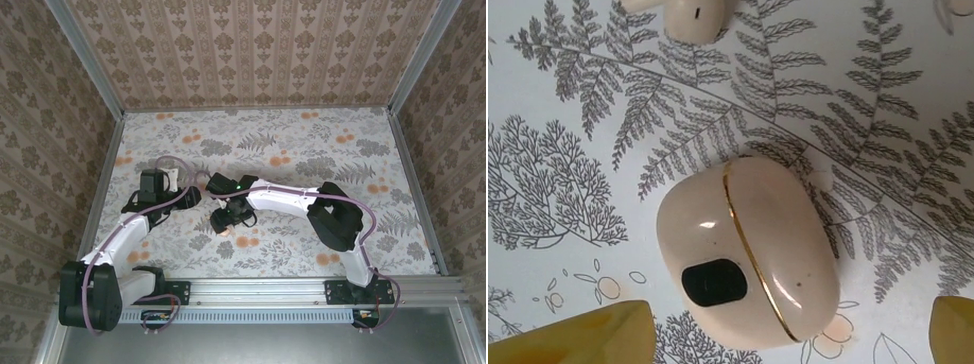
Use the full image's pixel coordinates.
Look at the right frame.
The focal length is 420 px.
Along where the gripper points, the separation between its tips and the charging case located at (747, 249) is 0.6 in.
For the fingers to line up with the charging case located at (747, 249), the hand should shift 0.4 in to the left.
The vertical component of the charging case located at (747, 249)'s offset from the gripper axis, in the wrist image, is 0.3 in up.
